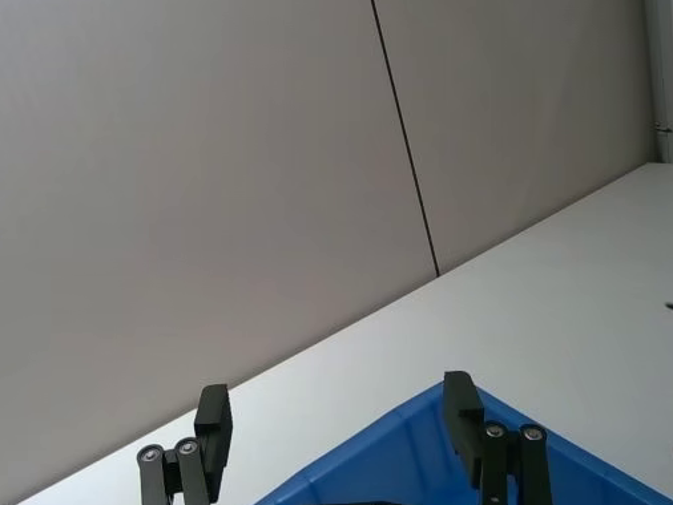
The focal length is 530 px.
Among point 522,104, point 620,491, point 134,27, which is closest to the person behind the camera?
point 620,491

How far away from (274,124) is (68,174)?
0.201 meters

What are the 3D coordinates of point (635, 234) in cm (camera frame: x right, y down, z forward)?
(35.1, -2.2, 63.3)

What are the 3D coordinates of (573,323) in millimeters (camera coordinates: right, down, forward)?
(223, 66, 510)

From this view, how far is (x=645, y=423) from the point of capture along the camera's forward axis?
1.259 ft

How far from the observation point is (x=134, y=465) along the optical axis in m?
0.471

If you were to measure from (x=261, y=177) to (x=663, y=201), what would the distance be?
0.522m

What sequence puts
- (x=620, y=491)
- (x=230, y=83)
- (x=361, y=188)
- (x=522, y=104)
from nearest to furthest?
(x=620, y=491) < (x=230, y=83) < (x=361, y=188) < (x=522, y=104)

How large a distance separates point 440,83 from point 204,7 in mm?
289

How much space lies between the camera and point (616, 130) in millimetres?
775

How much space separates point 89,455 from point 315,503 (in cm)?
28.8

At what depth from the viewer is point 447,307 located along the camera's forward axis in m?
0.597

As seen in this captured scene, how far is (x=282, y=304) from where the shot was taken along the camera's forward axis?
569 millimetres

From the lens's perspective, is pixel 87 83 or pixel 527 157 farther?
pixel 527 157

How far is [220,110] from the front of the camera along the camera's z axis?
1.623 ft

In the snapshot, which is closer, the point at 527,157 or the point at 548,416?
the point at 548,416

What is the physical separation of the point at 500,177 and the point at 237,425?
0.449 meters

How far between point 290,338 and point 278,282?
0.067m

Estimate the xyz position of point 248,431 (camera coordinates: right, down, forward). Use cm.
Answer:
(-8.1, 16.2, 48.2)

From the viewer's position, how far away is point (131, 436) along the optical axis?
50.8 centimetres

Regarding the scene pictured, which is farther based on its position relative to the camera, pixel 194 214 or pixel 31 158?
pixel 194 214

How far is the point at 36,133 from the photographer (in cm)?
42.0

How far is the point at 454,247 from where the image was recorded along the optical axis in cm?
68.0
